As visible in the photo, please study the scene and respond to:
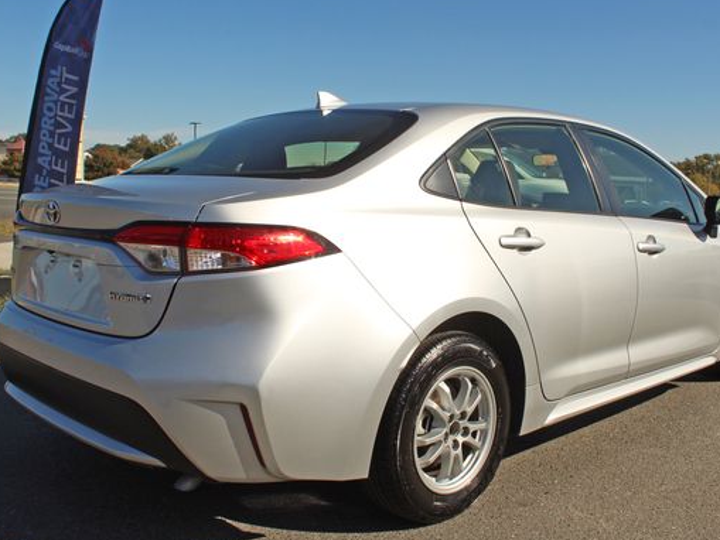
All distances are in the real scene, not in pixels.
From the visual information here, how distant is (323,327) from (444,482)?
864mm

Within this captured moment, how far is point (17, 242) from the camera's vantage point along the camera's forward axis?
3.00m

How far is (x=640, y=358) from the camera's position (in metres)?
3.52

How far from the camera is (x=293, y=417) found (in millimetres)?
2277

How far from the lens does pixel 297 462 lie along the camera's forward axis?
92.3 inches

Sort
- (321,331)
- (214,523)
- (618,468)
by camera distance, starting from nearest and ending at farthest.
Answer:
(321,331)
(214,523)
(618,468)

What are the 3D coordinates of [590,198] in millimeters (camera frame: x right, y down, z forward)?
(1089, -337, 3412)

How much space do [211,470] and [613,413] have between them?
254 cm

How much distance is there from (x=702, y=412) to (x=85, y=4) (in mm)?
7021

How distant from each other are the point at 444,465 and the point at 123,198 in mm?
1496

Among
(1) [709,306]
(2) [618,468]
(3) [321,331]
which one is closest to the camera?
(3) [321,331]

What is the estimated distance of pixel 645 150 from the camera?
3948 mm

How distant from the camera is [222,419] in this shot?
2.24m

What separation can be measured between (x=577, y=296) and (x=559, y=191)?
0.51 metres

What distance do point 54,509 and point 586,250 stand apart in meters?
2.38

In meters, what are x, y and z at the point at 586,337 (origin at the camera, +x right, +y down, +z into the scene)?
(0.99, 0.29, 3.16)

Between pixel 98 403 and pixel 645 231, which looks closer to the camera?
pixel 98 403

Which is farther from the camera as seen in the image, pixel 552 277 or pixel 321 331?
pixel 552 277

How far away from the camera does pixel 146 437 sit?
233 cm

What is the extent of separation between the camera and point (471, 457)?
9.20 feet

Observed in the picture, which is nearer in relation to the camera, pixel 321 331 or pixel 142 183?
pixel 321 331

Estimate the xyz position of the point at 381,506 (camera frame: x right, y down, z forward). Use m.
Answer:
(0.08, 0.84, 2.63)

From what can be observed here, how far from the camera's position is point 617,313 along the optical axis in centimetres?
331
